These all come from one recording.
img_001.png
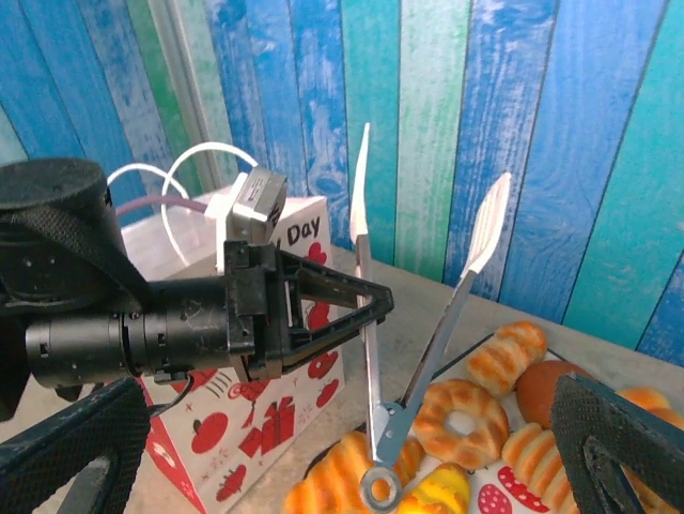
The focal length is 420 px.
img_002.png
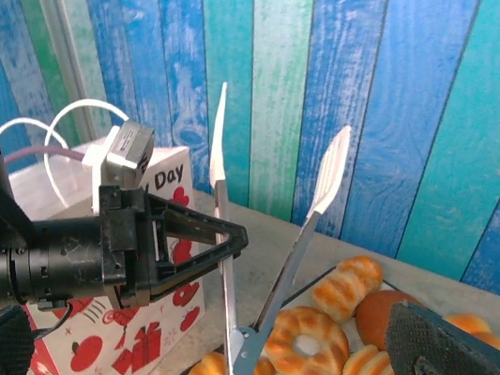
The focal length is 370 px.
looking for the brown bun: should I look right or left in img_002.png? Right.
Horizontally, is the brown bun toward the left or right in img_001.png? Right.
